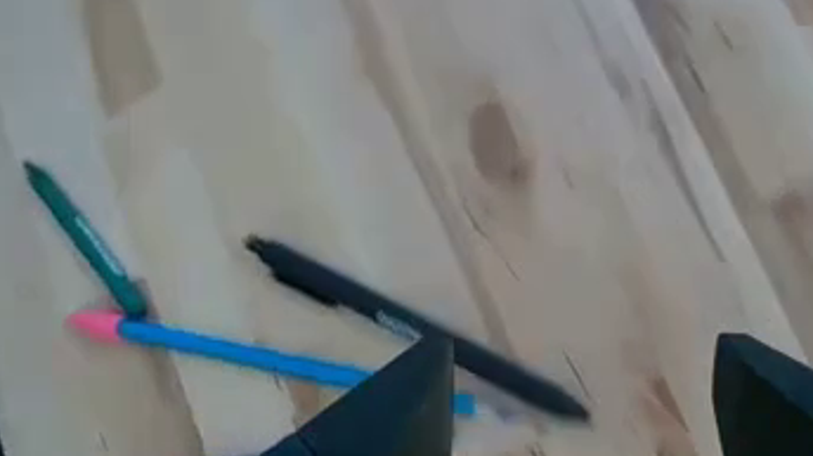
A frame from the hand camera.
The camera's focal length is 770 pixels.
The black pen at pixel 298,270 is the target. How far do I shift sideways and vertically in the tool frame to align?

The gripper should go 95 mm left and 58 mm down.

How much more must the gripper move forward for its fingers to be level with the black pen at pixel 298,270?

Still 171 mm.

